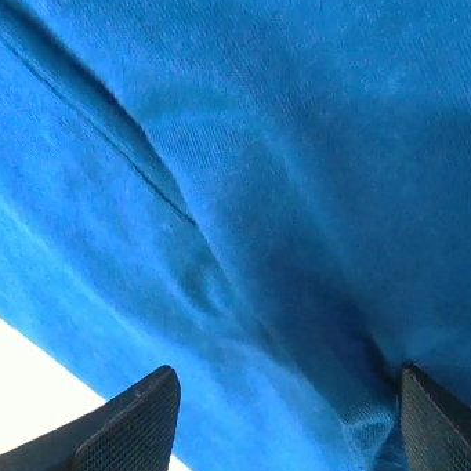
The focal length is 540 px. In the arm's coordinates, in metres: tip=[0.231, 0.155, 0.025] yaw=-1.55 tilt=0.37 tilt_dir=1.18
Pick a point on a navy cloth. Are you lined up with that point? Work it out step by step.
Navy cloth: at (286, 185)
Spot straight below the gripper: (291, 366)
Offset right in the picture ≈ -0.001 m
Offset up in the picture ≈ 0.054 m
Picture right, in the arm's axes = (cos(yaw), sin(yaw)) = (cos(-1.55), sin(-1.55)) = (0.021, -1.000)
Picture up, in the arm's axes = (-sin(yaw), cos(yaw)) = (1.000, 0.021)
Move = offset right × picture right + offset up × picture up = -0.001 × (0.021, -1.000) + 0.054 × (1.000, 0.021) = (0.054, 0.002) m
Target = tip + move = (0.231, 0.155) + (0.054, 0.002) = (0.285, 0.157) m
Distance to move = √(0.054² + 0.002²) = 0.054 m
Lined up (within 0.02 m)? 0.054 ≥ 0.02, so no
